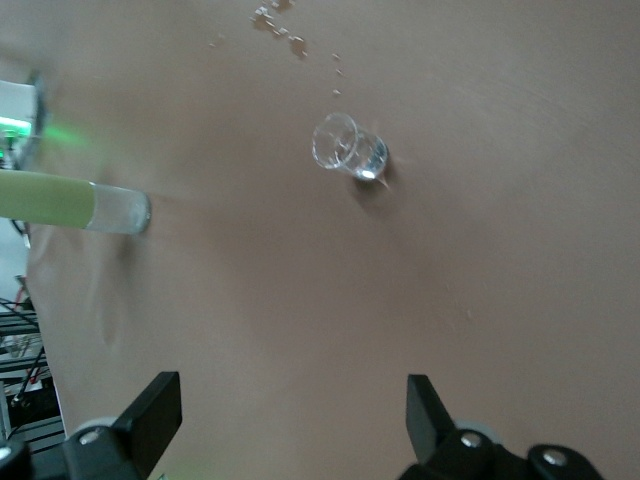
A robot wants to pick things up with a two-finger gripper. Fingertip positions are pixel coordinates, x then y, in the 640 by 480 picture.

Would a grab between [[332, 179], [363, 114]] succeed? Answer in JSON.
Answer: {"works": true}

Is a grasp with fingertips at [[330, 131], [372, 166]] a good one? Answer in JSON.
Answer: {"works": false, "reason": "slips"}

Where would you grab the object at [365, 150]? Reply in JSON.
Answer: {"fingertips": [[341, 183], [373, 121]]}

